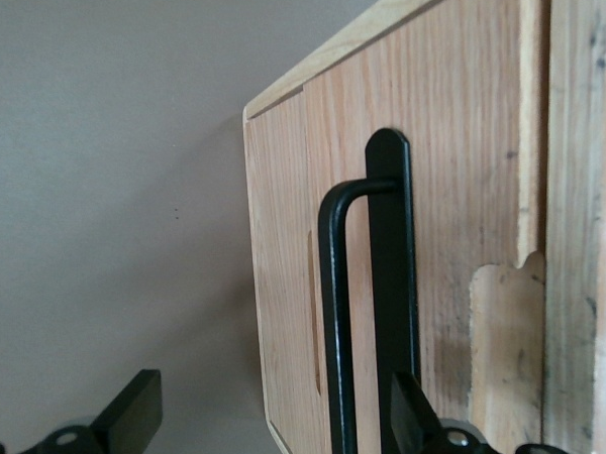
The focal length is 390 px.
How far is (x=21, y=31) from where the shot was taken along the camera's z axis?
304 millimetres

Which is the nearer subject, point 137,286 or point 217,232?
point 137,286

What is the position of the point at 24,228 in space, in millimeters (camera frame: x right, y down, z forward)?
(-226, 1, 317)

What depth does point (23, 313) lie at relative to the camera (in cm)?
32.1

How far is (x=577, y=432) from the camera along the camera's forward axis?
10.5 cm

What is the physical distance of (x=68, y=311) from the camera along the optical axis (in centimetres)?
33.5

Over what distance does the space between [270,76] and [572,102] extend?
0.329 meters

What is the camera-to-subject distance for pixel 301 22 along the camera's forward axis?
0.394 meters

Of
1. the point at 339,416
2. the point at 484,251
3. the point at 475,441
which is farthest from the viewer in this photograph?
the point at 339,416

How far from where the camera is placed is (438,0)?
0.124 m

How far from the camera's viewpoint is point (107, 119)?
0.334m

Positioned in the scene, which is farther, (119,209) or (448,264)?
(119,209)

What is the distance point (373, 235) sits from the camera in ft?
0.553

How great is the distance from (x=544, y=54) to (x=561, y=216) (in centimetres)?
4.2

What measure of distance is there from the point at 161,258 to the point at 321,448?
21.2 centimetres

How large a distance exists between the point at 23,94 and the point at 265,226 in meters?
0.217

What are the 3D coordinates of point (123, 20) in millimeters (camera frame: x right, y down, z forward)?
(-152, -175, 332)

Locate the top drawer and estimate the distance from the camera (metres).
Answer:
[451, 187], 0.131 metres
